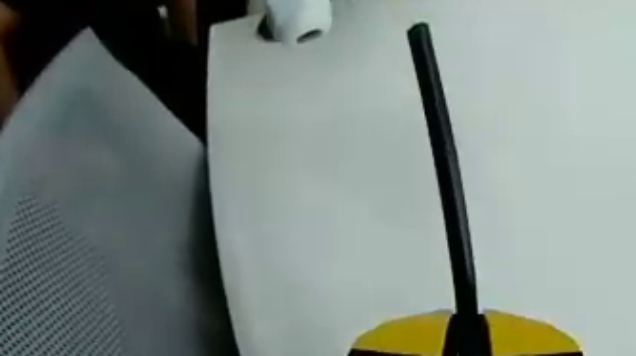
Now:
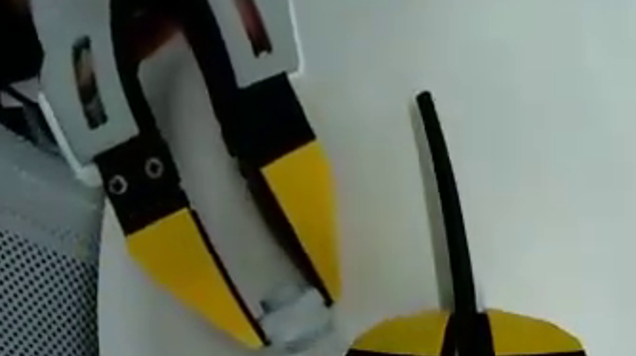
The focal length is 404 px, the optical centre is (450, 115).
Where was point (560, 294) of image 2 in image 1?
[409, 135]
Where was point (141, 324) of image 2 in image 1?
[242, 178]
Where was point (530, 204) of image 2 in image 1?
[393, 113]
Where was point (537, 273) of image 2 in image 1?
[399, 130]
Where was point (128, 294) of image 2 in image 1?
[233, 171]
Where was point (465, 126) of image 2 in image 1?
[366, 96]
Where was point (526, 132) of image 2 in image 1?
[389, 95]
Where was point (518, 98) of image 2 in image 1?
[385, 86]
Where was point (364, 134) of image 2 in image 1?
[329, 103]
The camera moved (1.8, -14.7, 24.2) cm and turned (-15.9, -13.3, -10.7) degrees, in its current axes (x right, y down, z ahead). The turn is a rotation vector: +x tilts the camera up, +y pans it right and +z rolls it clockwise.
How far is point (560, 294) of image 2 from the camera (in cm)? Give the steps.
In image 1: (409, 135)
Lens distortion: too large to triangulate
Depth ≈ 12.6 cm
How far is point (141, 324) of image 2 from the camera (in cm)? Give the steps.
In image 1: (242, 178)
Lens distortion: too large to triangulate
Depth ≈ 10.6 cm
